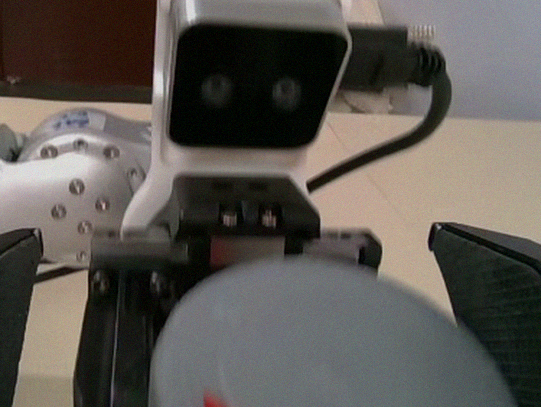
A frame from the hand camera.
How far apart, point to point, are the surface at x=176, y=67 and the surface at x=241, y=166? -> 38 mm
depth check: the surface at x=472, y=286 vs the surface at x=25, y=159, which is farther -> the surface at x=25, y=159
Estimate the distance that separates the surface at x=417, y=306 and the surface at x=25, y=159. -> 166 mm
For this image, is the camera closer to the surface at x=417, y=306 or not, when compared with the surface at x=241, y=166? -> yes
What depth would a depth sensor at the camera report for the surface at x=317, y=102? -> 143 mm
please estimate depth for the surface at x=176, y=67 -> 128 mm
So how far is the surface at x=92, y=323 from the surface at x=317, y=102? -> 75 mm
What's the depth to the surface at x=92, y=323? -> 122 mm
